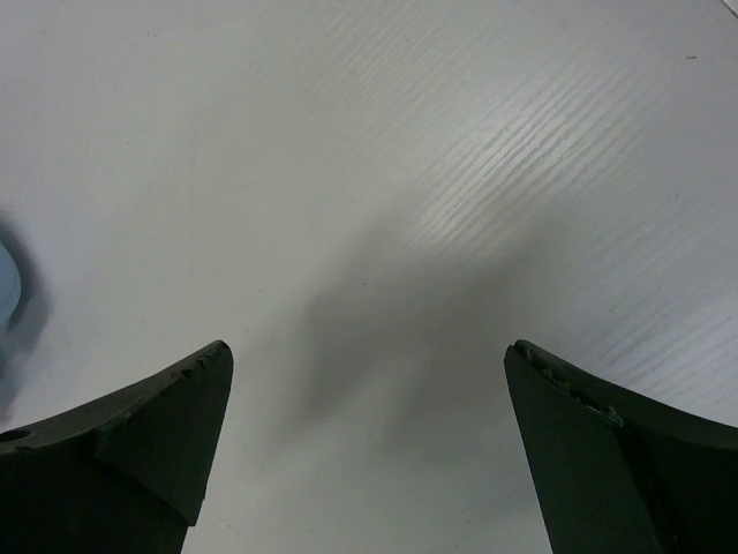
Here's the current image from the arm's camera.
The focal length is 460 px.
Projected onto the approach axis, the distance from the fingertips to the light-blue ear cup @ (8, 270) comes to 0.080 m.
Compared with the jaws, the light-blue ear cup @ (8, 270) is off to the left.
